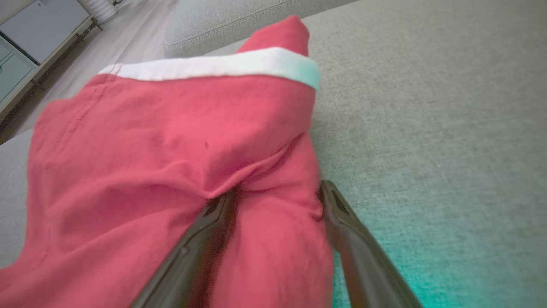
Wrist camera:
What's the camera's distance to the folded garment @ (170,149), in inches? 3.8 in
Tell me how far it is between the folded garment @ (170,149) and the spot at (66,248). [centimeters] 5.8 cm
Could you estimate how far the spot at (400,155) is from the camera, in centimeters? 10.1 cm
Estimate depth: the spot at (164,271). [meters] 0.062 m
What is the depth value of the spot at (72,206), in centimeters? 8.4 cm
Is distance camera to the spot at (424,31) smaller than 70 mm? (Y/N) N
